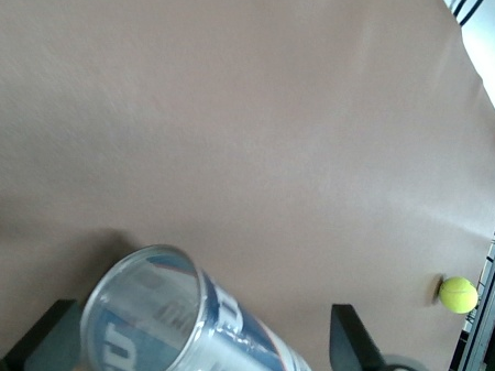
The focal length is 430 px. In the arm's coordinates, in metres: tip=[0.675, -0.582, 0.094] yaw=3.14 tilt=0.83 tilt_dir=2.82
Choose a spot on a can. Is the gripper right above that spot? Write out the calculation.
Can: pixel (196, 344)
Going straight down, the gripper lands at: (82, 245)
Offset right in the image ~ 0.008 m
Offset up in the image ~ -0.022 m
Image right, in the arm's axes = (cos(yaw), sin(yaw)) = (cos(3.14), sin(3.14)) = (-1.000, 0.002)
Image up, in the arm's axes = (-sin(yaw), cos(yaw)) = (-0.002, -1.000)
Move = offset right * image right + offset up * image up = 0.008 * (-1.000, 0.002) + (-0.022) * (-0.002, -1.000) = (-0.008, 0.022) m
New position = tip + move = (0.675, -0.582) + (-0.008, 0.022) = (0.667, -0.560) m
Distance to move = sqrt((-0.008)**2 + 0.022**2) = 0.023 m
Lined up (within 0.02 m)? 0.023 >= 0.02, so no
